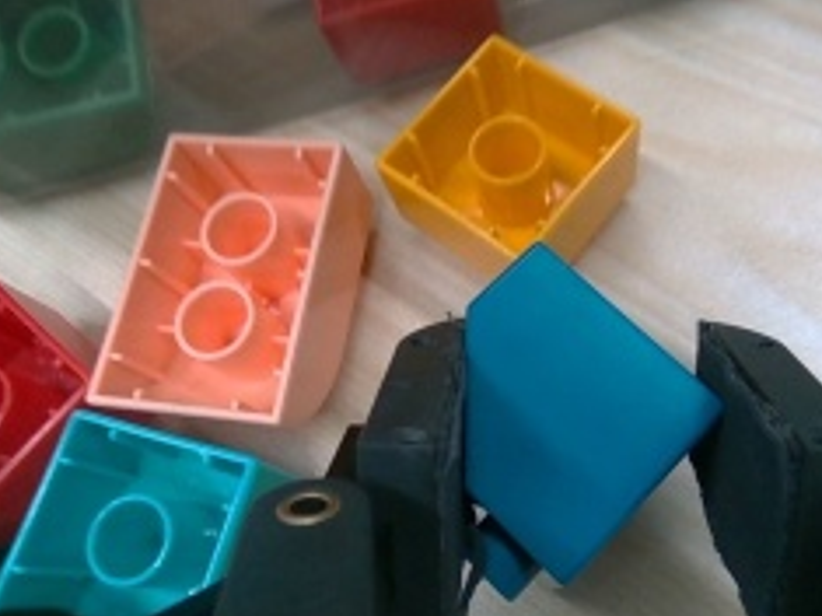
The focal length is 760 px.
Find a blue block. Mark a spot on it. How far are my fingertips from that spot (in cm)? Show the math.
Where the fingertips would meet: pixel (580, 376), depth ≈ 11.2 cm
Blue block: pixel (589, 411), depth ≈ 8.9 cm
Ahead = object depth - fingertip depth = 8.9 - 11.2 = -2.3 cm
Right of the fingertips ≈ -0.1 cm
Down from the fingertips ≈ 0.3 cm
Distance = sqrt(ahead^2 + right^2 + down^2) = sqrt((-2.3)^2 + (-0.1)^2 + 0.3^2) = 2.3 cm
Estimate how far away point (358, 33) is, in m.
0.137
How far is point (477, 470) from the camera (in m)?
0.091
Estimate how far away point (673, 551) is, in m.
0.122
